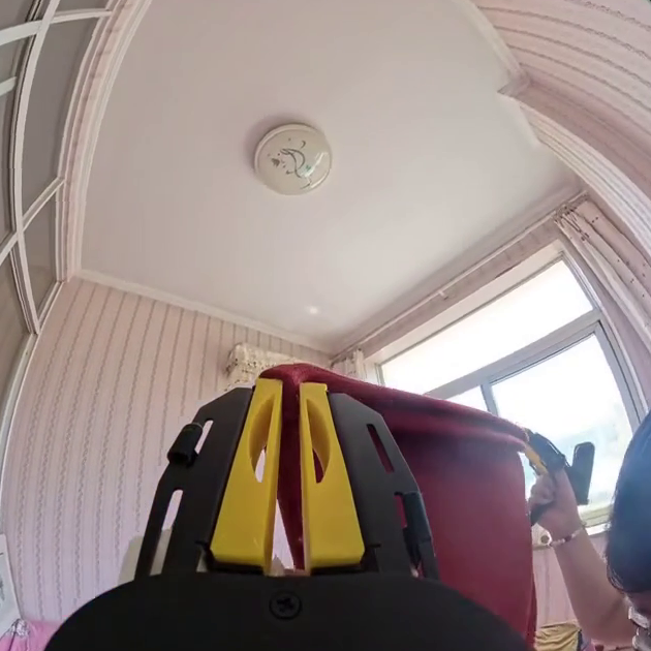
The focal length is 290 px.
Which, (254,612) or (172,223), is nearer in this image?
(254,612)

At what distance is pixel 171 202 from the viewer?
161.3cm

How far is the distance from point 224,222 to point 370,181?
951 mm

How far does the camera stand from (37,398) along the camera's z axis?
3.886 feet

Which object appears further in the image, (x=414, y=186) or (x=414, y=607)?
(x=414, y=186)

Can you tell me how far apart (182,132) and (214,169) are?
29.4cm

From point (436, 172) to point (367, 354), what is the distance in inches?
63.22

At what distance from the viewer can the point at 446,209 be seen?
187.8 centimetres

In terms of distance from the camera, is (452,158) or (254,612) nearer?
(254,612)

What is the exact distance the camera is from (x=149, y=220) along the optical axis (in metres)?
1.67

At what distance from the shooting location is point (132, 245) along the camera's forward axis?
1.77 metres

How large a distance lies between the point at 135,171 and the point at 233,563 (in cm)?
201.6

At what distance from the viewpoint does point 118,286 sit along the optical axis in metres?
1.97

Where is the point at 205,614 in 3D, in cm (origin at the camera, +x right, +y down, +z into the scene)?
(-2.1, 5.2, 3.3)

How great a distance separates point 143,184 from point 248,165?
0.66 m

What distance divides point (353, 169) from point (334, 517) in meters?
1.88

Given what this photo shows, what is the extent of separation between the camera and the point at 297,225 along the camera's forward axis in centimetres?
189.2

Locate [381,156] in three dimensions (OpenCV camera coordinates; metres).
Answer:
(0.344, -1.010, 1.595)

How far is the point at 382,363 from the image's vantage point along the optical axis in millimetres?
2722

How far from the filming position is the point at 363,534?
5.8 centimetres

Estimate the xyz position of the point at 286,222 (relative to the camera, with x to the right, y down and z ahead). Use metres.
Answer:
(-0.243, -0.681, 1.866)
